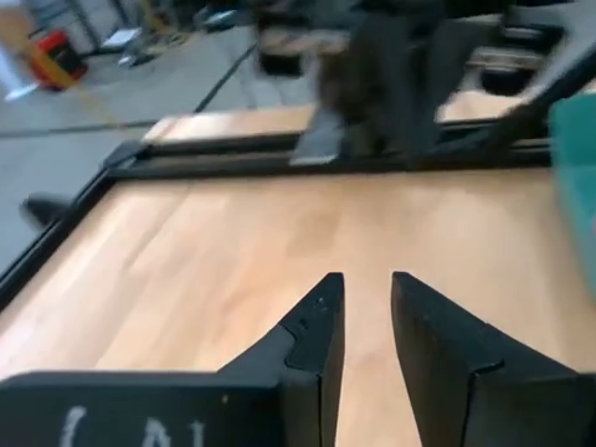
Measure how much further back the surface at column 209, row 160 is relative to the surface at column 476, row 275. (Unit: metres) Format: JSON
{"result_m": 0.214}

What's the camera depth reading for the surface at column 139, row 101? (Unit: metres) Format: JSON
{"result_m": 3.145}

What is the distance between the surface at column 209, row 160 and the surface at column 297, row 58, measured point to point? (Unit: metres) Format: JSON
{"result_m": 0.310}

